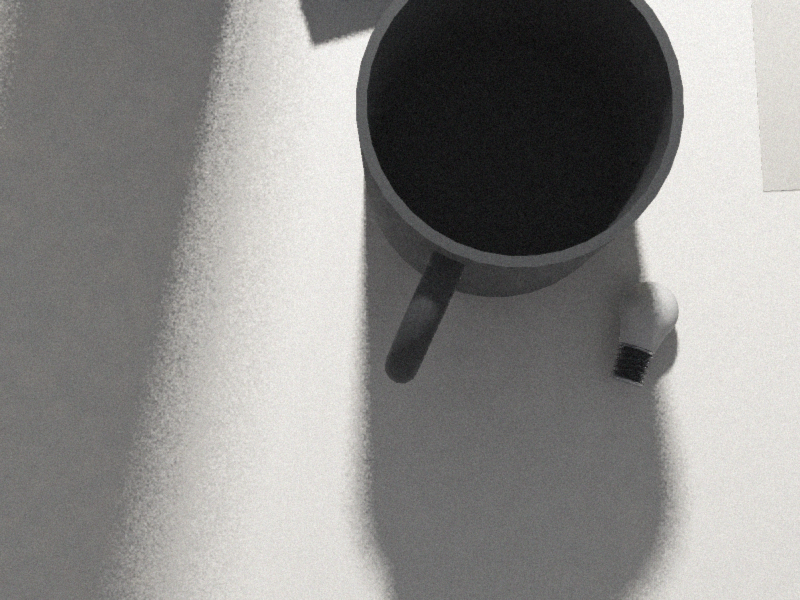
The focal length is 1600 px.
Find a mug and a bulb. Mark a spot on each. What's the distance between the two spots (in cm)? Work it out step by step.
Mug: at (510, 142), depth ≈ 53.4 cm
Bulb: at (643, 328), depth ≈ 51.6 cm
Offset in the image plane ≈ 7.4 cm
Depth offset = 53.4 - 51.6 = 1.8 cm
Total distance = √(offset in the image plane² + depth offset²) = √(7.4² + 1.8²) = 7.6 cm
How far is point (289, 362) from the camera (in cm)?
53.3
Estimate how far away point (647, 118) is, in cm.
47.1
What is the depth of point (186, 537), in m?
0.528
